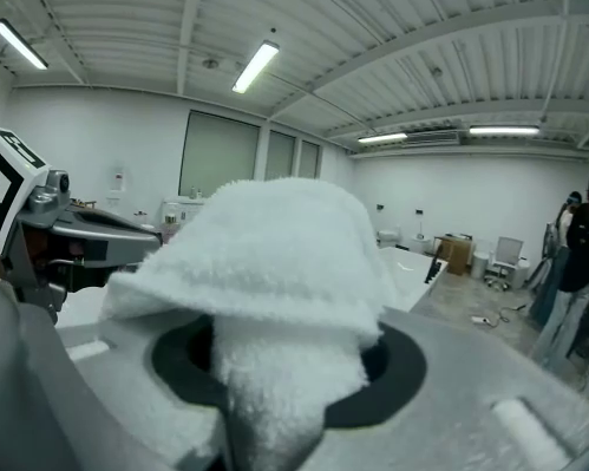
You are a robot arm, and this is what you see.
Q1. What's the front-to-back distance from the spot at (229, 275) to the spot at (442, 126), relative to the camera? [m]
A1. about 2.67 m

Q2. How far does the spot at (325, 174) lie from the point of view of this shot? [m]
A2. about 5.01 m

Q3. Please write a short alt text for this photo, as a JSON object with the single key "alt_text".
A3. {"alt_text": "A fluffy white cloth held close to the camera by a robot gripper in a bright white room"}

Q4. Next: depth of the spot at (302, 47) minus depth of the towel at (259, 254). [m]
A4. about 1.40 m

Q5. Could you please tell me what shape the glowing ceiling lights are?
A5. The ceiling lights are long, narrow rectangles.

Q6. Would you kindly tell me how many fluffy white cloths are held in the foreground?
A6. Just one

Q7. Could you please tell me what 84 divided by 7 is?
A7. 84 divided by 7 is 12.

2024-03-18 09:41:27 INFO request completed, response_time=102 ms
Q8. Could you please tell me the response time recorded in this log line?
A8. 102 ms

